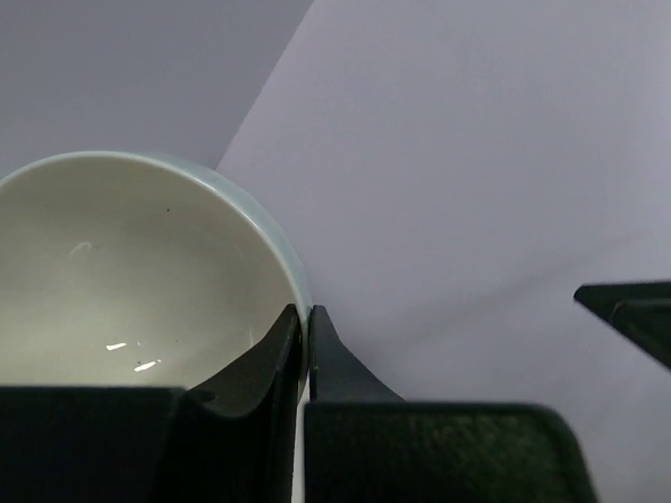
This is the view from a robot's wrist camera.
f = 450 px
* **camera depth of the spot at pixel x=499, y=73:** 60.7 centimetres
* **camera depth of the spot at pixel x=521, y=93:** 59.9 centimetres
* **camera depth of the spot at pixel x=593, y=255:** 59.1 centimetres
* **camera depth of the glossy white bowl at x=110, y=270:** 17.0 centimetres
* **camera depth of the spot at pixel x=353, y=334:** 76.8 centimetres
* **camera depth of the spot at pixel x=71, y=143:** 55.6 centimetres
